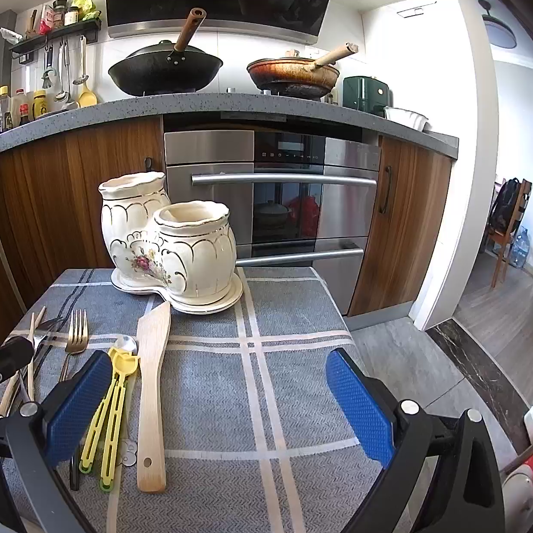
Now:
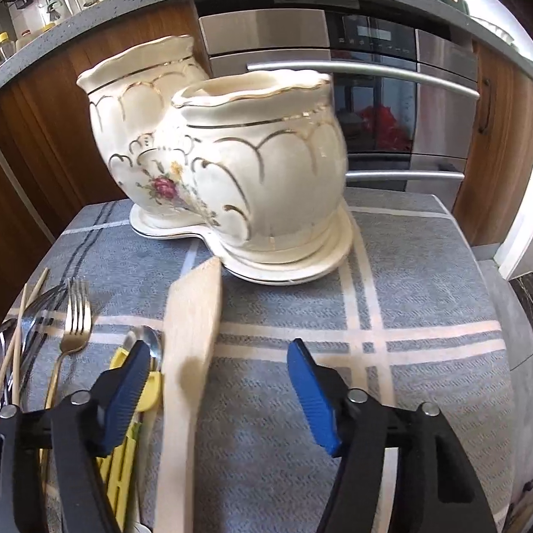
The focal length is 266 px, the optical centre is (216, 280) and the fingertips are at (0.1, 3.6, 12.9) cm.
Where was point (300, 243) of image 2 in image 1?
[211, 293]
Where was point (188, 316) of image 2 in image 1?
[153, 329]
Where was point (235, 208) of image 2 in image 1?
[180, 273]
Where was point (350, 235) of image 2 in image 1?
[240, 290]
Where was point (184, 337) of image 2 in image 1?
[150, 342]
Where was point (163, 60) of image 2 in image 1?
[150, 192]
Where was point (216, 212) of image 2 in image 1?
[170, 275]
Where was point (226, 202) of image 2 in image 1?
[176, 270]
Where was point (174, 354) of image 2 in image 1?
[145, 349]
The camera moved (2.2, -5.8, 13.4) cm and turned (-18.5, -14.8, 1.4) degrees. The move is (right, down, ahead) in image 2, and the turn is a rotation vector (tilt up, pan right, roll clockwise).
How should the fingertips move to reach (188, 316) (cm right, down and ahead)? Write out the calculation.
In image 1: (153, 329)
Lens distortion: small
Without the rotation = (153, 329) rotated by (18.5, 14.8, -1.4) degrees = (224, 242)
Parallax in y = 242 − 316 = -74 px
Pixels from centre = 242 − 280 = -38 px
Depth = (focal length × move down − pixels from centre × move ahead) / parallax = (266 × (-5.8) − (-38) × 13.4) / (-74) = (-1542.8 − (-509.2)) / (-74) = -1033.6 / (-74) = 14.0 cm
Right of the camera = (x − centre x) × depth / focal length = (188 − 216) × 14.0 / 266 = -1.5 cm
Down from the camera = (y − centre y) × depth / focal length = (316 − 280) × 14.0 / 266 = 1.9 cm
From the fingertips = (right, down, depth) − fingertips = (-1.5, 1.9, 14.0) − (0.1, 3.6, 12.9) = (-1.6, -1.7, 1.1) cm
Between the fingers? maybe
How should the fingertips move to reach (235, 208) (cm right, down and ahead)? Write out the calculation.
In image 1: (180, 273)
Lens distortion: too large to triangulate
Depth by eye ≈ 11.8 cm
Right of the camera = (x − centre x) × depth / focal length = (235 − 216) × 11.8 / 266 = 0.8 cm
Down from the camera = (y − centre y) × depth / focal length = (208 − 280) × 11.8 / 266 = -3.2 cm
From the fingertips = (right, down, depth) − fingertips = (0.8, -3.2, 11.8) − (0.1, 3.6, 12.9) = (0.7, -6.8, -1.1) cm
Between the fingers? no
